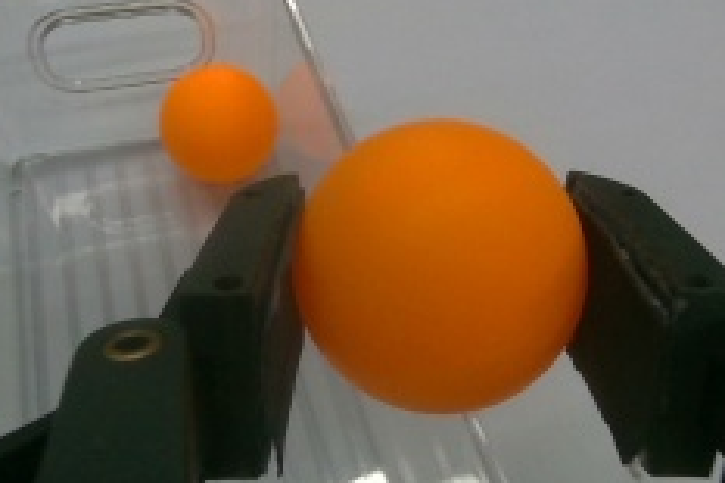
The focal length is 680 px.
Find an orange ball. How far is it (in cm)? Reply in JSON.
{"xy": [443, 244], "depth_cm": 7.0}
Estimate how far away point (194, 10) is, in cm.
21.8
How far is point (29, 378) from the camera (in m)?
0.19
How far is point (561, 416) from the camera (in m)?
0.21
